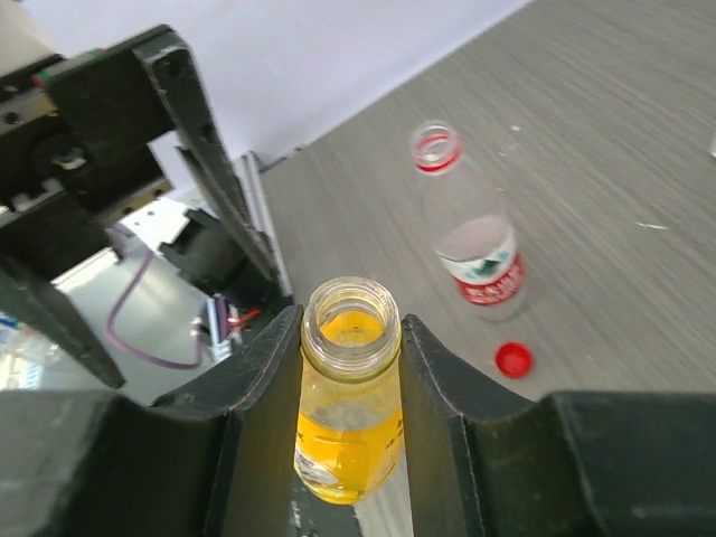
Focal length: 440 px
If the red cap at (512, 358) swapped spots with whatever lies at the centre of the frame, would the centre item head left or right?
right
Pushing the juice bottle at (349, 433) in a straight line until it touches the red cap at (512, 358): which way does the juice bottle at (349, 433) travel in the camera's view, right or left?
right
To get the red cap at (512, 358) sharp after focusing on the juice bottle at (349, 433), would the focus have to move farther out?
yes
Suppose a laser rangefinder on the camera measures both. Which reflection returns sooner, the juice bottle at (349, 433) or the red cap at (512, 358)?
the juice bottle
